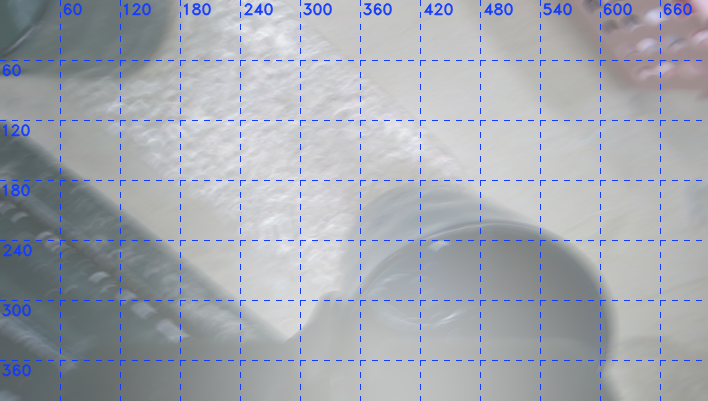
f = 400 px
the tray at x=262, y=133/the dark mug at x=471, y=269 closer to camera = dark mug
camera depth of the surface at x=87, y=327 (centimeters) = 25.6
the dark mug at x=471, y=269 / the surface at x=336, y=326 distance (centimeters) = 10.4
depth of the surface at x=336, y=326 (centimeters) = 11.3
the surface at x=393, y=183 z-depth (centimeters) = 23.7
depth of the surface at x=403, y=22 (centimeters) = 21.7
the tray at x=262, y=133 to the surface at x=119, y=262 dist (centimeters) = 13.1
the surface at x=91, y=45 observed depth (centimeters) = 16.3
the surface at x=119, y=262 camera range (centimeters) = 25.8
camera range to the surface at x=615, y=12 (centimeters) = 18.3
